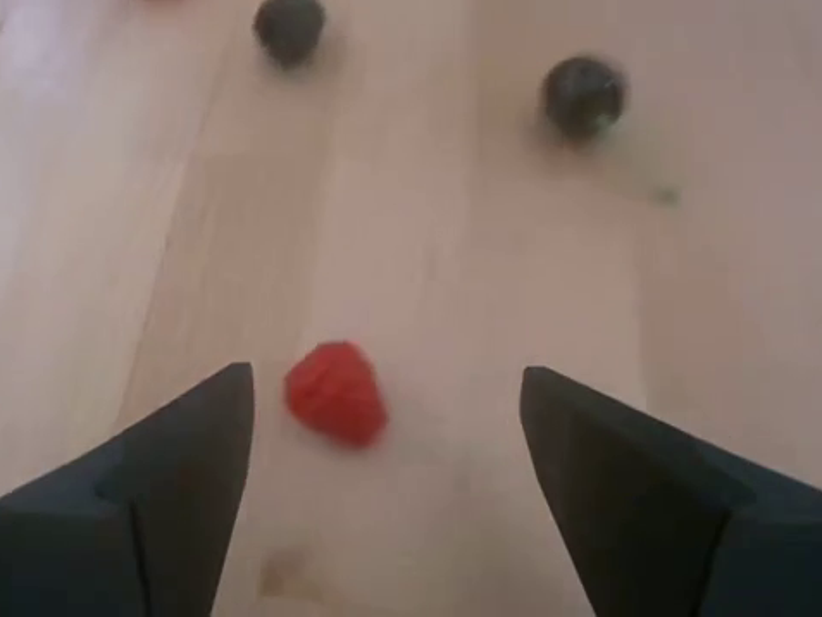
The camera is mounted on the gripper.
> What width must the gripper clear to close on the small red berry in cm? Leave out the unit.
2.9
